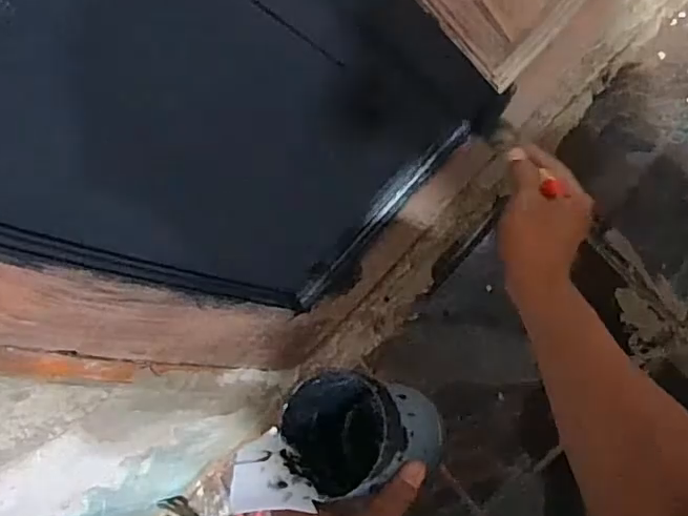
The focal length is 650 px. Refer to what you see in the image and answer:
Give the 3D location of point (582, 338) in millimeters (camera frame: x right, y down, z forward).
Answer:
(182, 65, 475)

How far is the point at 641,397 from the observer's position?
42.4 centimetres

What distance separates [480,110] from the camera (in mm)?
646

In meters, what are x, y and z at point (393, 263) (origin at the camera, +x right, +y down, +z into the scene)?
(0.058, 0.006, 0.774)

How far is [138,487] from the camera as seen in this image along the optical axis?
0.841 meters

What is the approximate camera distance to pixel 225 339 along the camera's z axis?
2.297 feet

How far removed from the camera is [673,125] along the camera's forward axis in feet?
2.086

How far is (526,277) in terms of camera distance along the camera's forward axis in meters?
0.522

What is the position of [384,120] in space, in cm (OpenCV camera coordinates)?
(3.7, -12.7, 59.0)

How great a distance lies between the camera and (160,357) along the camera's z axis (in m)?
0.643

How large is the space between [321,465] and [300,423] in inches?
1.41

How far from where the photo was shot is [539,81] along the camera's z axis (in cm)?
70.7

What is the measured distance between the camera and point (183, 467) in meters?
0.862
